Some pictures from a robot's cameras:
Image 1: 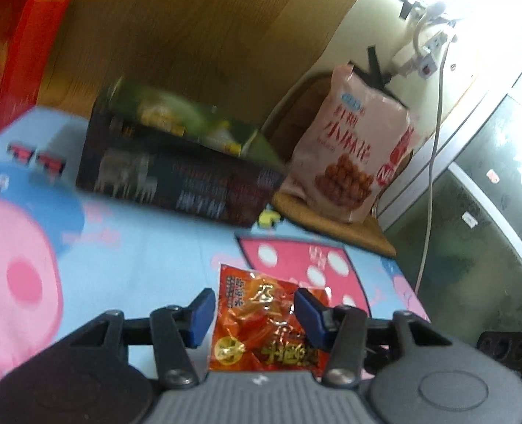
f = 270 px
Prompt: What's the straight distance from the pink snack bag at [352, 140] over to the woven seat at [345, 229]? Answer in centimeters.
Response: 15

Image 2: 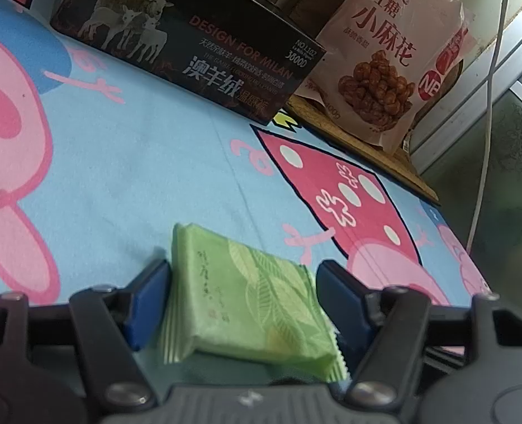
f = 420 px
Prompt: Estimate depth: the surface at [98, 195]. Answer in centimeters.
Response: 17

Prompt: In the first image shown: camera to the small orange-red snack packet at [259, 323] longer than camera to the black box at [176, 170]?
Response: no

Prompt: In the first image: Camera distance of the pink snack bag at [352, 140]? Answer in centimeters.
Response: 41

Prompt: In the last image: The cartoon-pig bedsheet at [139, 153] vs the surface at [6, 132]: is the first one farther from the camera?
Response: yes

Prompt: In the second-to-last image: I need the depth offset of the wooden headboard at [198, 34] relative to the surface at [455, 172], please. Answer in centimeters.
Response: -23

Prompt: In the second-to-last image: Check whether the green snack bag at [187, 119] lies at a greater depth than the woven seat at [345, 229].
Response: no

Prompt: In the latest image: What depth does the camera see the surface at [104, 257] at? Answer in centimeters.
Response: 15

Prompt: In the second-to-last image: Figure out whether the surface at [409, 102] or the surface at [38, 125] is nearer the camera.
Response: surface at [38, 125]

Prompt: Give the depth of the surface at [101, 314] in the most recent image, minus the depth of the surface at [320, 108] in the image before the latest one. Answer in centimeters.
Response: -33

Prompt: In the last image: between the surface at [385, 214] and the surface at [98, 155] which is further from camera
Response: surface at [385, 214]

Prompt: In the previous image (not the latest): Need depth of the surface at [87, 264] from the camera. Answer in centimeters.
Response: 17

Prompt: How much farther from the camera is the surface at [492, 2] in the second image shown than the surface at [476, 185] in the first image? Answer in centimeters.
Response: 9

